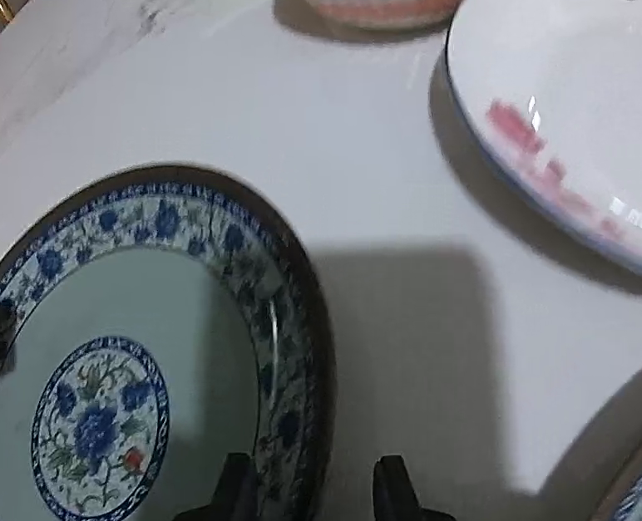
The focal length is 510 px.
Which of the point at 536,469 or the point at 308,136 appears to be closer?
the point at 536,469

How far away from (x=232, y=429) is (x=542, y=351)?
9.5cm

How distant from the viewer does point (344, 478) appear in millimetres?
134

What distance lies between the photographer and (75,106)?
0.304 m

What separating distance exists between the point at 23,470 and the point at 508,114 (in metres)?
0.228

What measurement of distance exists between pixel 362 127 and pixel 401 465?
0.135 metres

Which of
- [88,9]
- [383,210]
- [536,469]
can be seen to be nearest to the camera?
[536,469]

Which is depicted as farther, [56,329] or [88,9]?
[88,9]

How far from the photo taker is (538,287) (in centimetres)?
14.3

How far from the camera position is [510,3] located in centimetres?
17.5

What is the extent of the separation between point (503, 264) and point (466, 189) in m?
0.031

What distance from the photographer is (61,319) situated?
0.198 metres

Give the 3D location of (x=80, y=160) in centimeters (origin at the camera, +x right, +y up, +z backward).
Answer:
(-13.5, 6.0, -26.5)

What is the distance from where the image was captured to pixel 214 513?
88 mm

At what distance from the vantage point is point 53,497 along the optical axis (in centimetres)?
15.9

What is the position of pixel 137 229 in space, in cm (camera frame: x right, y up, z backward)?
(-7.4, 1.4, -19.8)

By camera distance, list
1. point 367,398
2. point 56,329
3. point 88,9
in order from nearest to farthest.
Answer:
point 367,398, point 56,329, point 88,9

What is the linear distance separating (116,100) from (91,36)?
135 millimetres

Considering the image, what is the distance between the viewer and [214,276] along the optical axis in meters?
0.175

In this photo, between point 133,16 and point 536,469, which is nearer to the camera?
point 536,469

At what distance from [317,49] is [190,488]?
0.655 ft

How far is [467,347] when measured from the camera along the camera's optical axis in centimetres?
14.2

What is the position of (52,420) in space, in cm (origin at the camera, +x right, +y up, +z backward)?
(-10.7, -6.1, -17.6)
